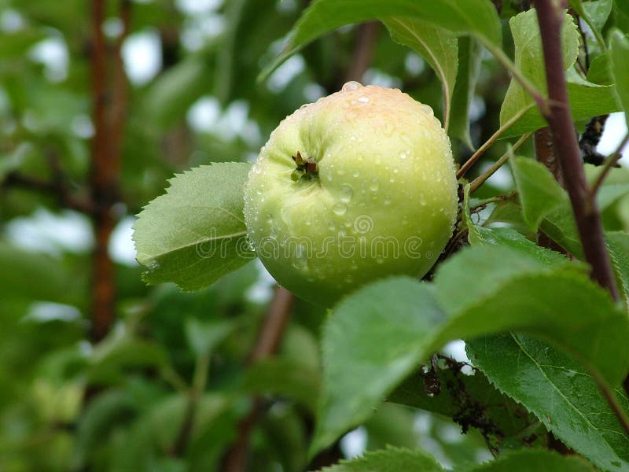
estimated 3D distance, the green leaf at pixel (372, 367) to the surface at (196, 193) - 12.9 centimeters
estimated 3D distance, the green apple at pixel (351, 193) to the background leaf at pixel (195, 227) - 6.7 centimeters
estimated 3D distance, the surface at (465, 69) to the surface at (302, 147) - 9.8 centimeters
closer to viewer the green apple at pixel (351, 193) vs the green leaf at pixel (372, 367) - the green leaf
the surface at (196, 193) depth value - 37.1 centimeters
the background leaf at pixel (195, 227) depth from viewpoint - 37.2 centimeters
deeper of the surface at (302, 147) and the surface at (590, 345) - the surface at (302, 147)
